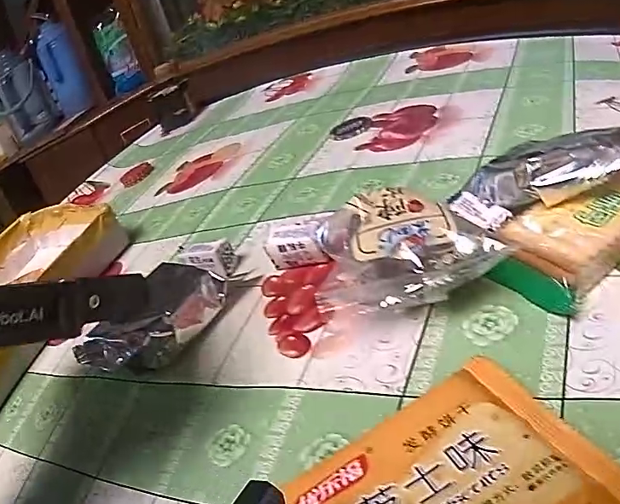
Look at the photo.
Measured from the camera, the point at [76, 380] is 29 cm away.
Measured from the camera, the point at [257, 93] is 68 cm away.
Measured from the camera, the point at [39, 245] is 51 cm away.
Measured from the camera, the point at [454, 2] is 110 cm away.
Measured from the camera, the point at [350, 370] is 21 cm away.
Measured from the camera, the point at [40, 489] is 23 cm away.
